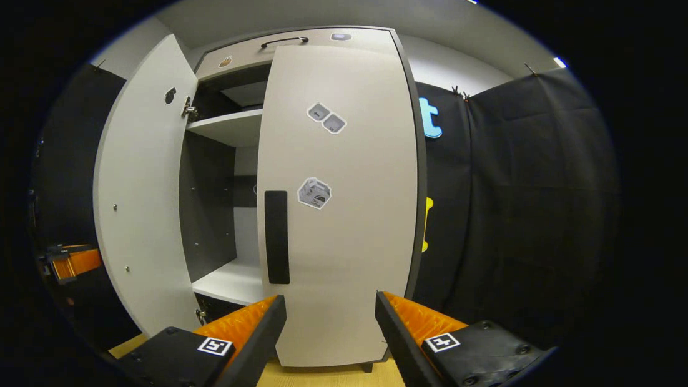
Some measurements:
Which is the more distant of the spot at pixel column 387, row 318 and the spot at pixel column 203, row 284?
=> spot at pixel column 203, row 284
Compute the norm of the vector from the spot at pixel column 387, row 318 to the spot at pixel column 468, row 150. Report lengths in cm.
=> 127.9
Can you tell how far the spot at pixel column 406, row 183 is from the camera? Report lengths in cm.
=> 32.0
